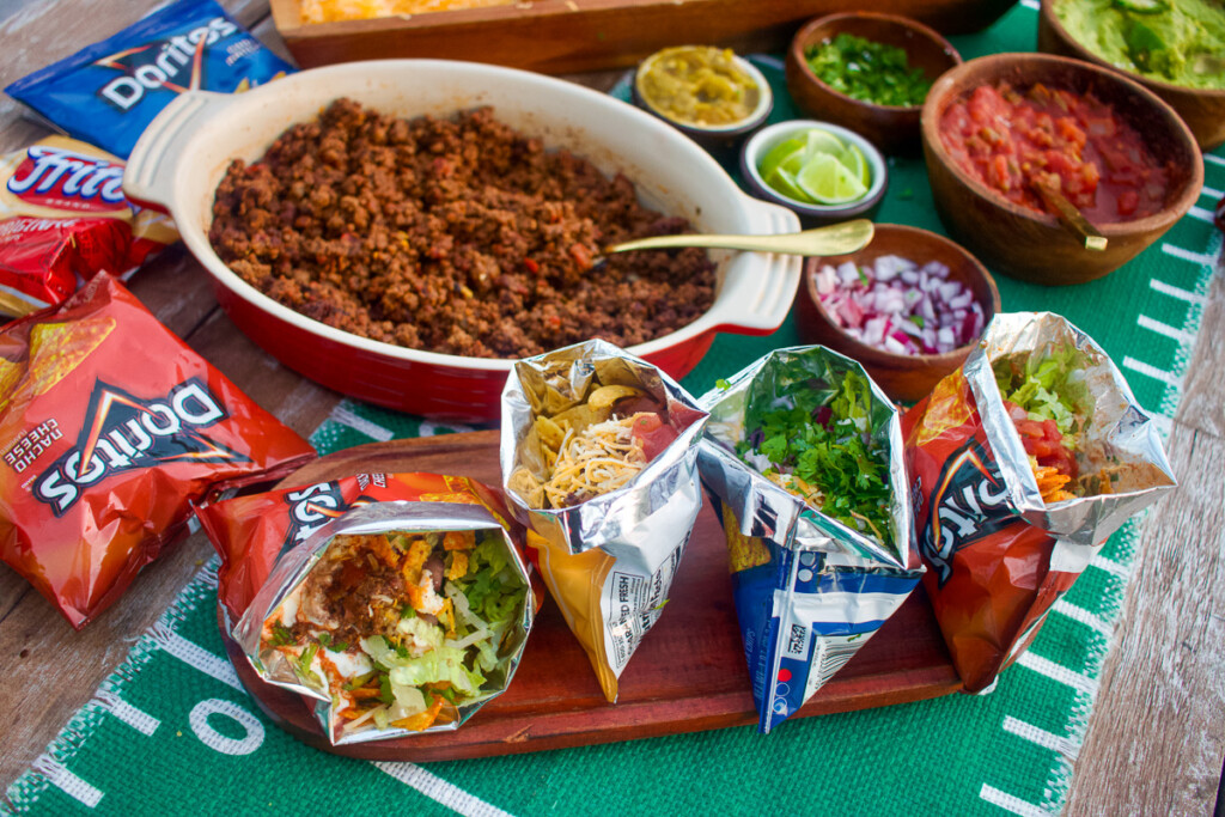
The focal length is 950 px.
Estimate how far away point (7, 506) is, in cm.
41.7
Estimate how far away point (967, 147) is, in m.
0.605
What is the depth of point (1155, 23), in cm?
68.0
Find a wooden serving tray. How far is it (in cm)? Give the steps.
Pixel: (658, 670)
Edge pixels: (230, 640), (958, 682)
Size in the image = √((958 - 230)² + (682 - 640)²) = 729 px
Physical size ≈ 32.9 cm
Depth = focal length · physical size / size in the image = 950 · 32.9 / 729 = 42.9 cm
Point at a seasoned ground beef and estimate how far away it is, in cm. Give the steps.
Pixel: (451, 236)
Edge pixels: (215, 199), (712, 284)
Size in the image = √((712 - 215)² + (284 - 199)²) = 504 px
Physical size ≈ 29.0 cm
Depth = focal length · physical size / size in the image = 950 · 29.0 / 504 = 54.7 cm
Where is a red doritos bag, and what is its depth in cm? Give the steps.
Pixel: (309, 511)
Edge pixels: (215, 548), (491, 489)
Size in the image = √((491 - 215)² + (548 - 489)²) = 282 px
Physical size ≈ 12.0 cm
Depth = focal length · physical size / size in the image = 950 · 12.0 / 282 = 40.4 cm
